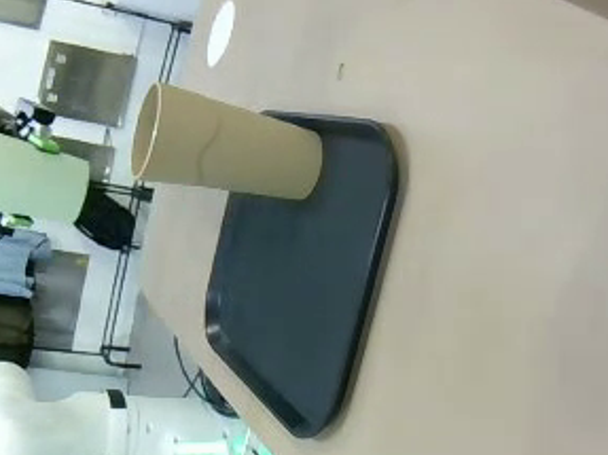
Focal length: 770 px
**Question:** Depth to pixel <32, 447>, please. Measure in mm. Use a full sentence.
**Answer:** From the lens, pixel <32, 447> is about 969 mm away.

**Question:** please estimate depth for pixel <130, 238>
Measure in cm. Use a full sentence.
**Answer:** The range from the camera to pixel <130, 238> is 440.6 cm.

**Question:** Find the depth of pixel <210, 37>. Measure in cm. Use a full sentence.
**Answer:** Looking through the camera, pixel <210, 37> is about 112.1 cm away.

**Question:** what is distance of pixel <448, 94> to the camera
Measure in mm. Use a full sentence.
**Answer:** The estimated depth of pixel <448, 94> from the camera is 534 mm.

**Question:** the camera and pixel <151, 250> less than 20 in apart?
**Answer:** no

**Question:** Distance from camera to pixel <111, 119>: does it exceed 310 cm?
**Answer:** yes

